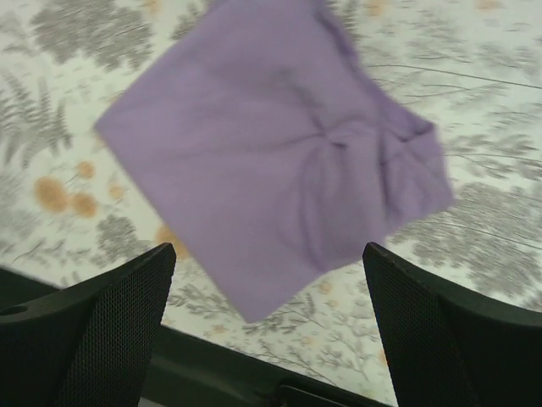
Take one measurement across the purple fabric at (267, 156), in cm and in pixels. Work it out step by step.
Real size ≈ 21.3 cm
Opposite edges: (175, 233), (366, 76)
Apparent size = √((366 − 175)² + (233 − 76)²) = 247 px
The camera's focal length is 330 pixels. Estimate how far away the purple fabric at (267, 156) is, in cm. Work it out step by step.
Distance = focal length × real size ÷ apparent size = 330 × 21.3 ÷ 247 = 28.5 cm
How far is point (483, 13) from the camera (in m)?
0.238
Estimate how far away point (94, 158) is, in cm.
33.2
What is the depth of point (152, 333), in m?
0.122
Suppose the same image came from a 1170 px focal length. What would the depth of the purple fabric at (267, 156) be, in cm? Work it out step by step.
Distance = focal length × real size ÷ apparent size = 1170 × 21.3 ÷ 247 = 100.9 cm
